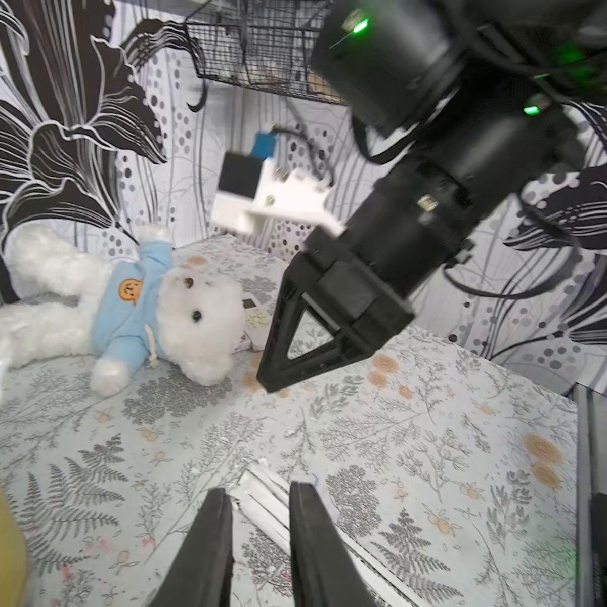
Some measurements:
> The teddy bear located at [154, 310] is on the left or the right of the end effector?
A) right
B) left
B
> How far forward of the tool tip is the teddy bear, along the tool axis?
A) 3 in
B) 12 in
C) 24 in
D) 6 in
B
